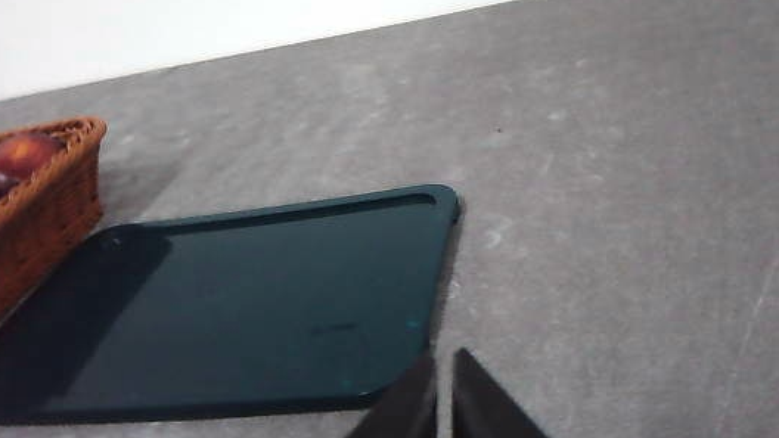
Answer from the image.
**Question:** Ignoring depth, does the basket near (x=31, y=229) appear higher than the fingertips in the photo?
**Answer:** yes

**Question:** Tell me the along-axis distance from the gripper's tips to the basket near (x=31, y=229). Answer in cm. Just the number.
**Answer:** 29.3

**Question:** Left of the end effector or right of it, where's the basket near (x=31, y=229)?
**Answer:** left

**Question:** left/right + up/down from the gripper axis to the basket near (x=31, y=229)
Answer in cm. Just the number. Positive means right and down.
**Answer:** -26.3, 9.3

